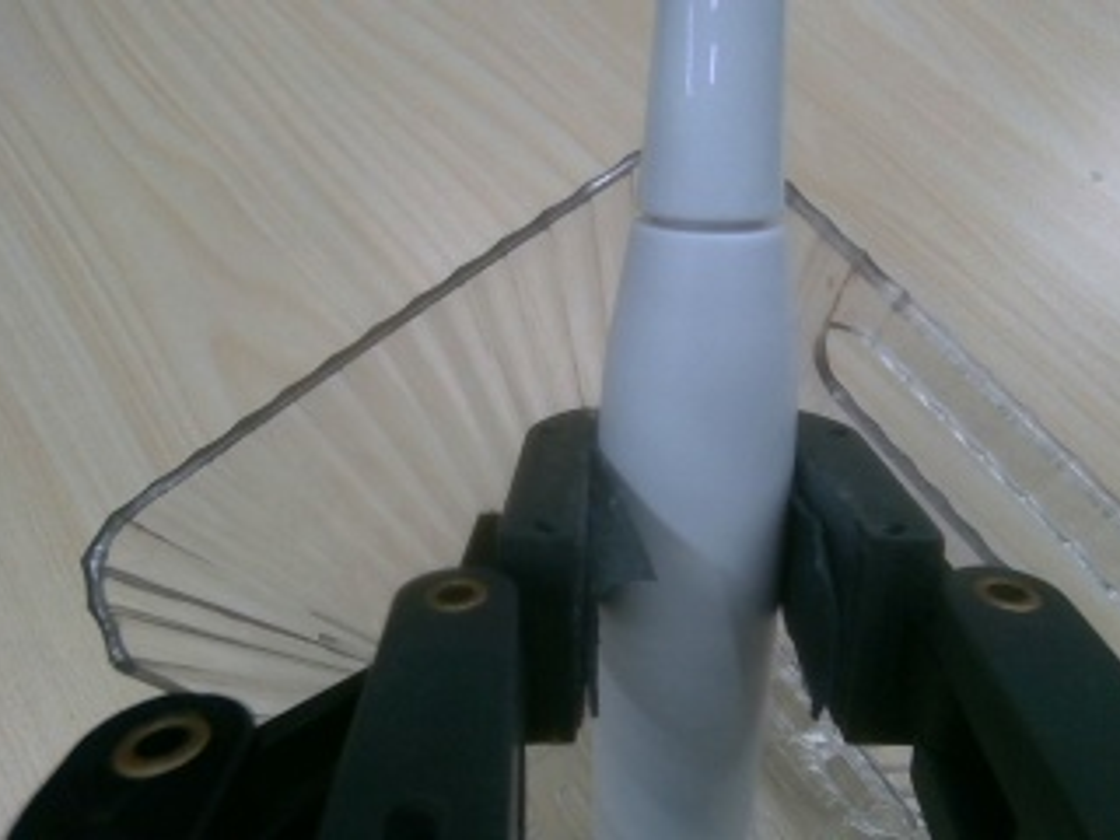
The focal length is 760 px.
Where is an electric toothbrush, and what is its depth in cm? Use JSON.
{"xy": [698, 404], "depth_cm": 8.1}
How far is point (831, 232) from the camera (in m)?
0.228
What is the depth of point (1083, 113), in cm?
24.6
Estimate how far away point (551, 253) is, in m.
0.228
